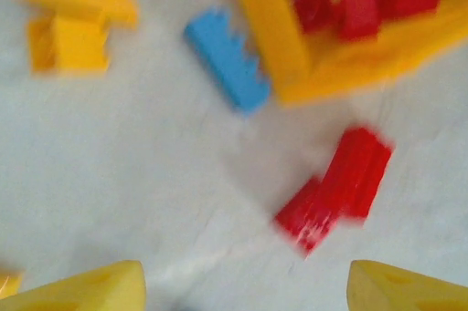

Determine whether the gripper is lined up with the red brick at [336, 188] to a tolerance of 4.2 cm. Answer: No.
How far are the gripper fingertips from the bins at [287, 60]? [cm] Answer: The distance separating the bins at [287, 60] from the fingertips is 14.6 cm.
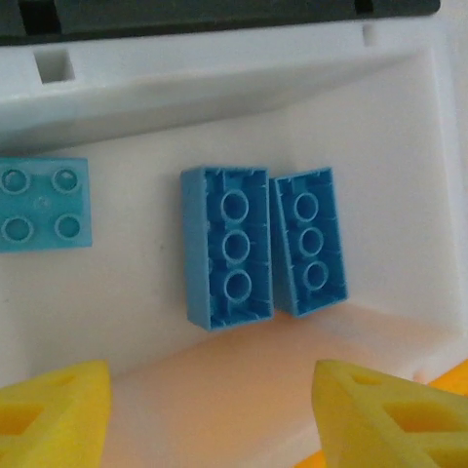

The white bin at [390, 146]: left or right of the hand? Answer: To grasp the white bin at [390, 146], the jaws have to slide right.
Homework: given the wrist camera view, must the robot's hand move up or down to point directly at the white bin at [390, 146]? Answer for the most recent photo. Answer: To be aimed dead at the white bin at [390, 146], I should move in my camera view up.
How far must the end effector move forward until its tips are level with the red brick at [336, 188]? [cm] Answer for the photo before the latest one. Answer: Moving straight along its axis, the tool tip reaches the level of the red brick at [336, 188] after 13.3 cm.
